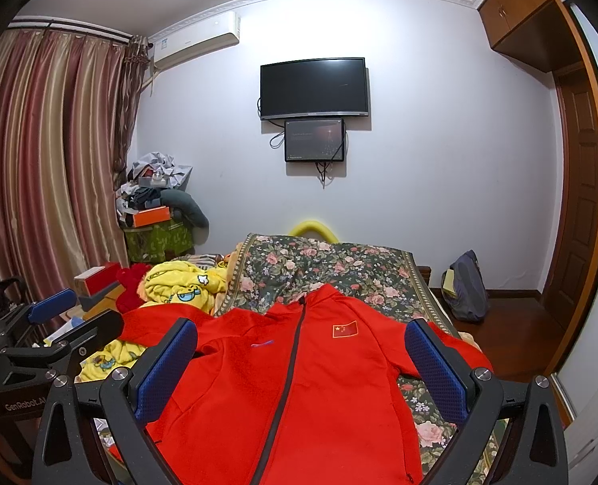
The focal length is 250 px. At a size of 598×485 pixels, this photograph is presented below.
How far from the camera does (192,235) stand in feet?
6.52

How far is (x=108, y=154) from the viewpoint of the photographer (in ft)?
4.84

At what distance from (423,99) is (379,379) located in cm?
168.4

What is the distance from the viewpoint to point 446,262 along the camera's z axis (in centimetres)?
158.8

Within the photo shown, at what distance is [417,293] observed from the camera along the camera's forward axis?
76.2 cm

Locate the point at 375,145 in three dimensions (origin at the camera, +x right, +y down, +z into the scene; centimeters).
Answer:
(50.6, -64.7, 148.7)

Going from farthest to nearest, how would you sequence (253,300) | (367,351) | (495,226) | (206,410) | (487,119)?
(495,226) → (487,119) → (253,300) → (367,351) → (206,410)

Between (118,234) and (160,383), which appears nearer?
(160,383)

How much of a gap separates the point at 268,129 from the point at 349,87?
634 millimetres

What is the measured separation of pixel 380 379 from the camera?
0.37 metres

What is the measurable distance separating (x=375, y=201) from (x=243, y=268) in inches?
43.35

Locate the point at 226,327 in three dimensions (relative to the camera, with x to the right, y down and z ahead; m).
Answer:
(-0.202, 0.234, 0.637)

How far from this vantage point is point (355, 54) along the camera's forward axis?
4.295 ft

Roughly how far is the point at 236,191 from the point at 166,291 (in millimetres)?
1227

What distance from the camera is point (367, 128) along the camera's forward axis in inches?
57.72

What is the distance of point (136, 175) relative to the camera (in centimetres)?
160.2

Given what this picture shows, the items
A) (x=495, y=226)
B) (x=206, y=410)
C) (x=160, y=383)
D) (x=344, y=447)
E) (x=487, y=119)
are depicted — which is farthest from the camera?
(x=495, y=226)

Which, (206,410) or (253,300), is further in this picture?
(253,300)

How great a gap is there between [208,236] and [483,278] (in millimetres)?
2278

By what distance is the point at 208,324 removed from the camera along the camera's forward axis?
636 millimetres

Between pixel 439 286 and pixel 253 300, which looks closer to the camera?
pixel 253 300

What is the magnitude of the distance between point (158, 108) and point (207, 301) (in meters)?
1.98

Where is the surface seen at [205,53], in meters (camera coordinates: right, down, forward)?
(-0.773, -1.589, 1.501)
